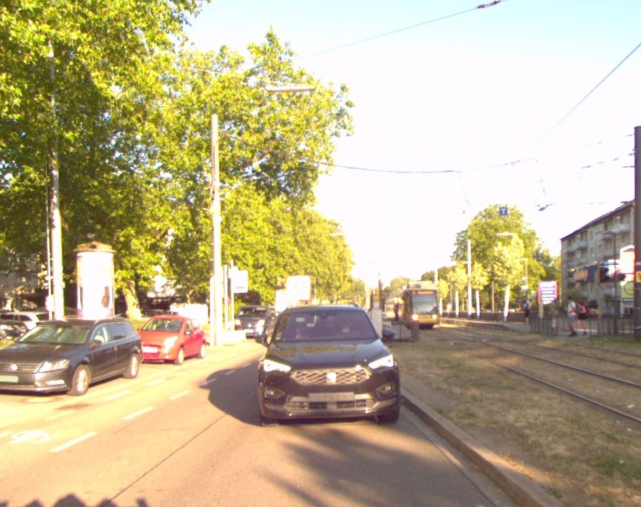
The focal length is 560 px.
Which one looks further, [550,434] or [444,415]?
[444,415]

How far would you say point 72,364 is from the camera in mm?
10516

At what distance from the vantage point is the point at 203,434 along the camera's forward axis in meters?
7.60

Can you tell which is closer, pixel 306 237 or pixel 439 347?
pixel 439 347

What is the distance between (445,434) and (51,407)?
7345 millimetres

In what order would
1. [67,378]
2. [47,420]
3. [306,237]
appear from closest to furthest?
[47,420] < [67,378] < [306,237]

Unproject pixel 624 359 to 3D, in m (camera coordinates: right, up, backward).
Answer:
(8.71, -3.07, -15.91)

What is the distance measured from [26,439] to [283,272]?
51.5 meters

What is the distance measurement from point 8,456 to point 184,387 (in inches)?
236

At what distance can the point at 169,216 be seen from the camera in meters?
30.5

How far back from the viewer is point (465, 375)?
470 inches

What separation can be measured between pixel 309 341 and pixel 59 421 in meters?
4.45

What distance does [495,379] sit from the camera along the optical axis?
38.4 ft

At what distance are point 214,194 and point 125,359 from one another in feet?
42.9

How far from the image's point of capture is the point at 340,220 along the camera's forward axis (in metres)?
79.0

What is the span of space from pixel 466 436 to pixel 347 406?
4.85 feet

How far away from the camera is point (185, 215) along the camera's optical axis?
2924 cm

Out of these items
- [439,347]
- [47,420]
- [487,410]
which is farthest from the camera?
[439,347]

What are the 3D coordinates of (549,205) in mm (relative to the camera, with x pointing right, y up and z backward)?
(9188, 1833, -22932)

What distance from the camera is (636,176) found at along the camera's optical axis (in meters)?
22.6

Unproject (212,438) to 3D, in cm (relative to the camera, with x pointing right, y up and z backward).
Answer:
(-146, -250, -729)

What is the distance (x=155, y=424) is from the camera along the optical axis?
27.5 ft

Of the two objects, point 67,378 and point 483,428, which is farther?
point 67,378
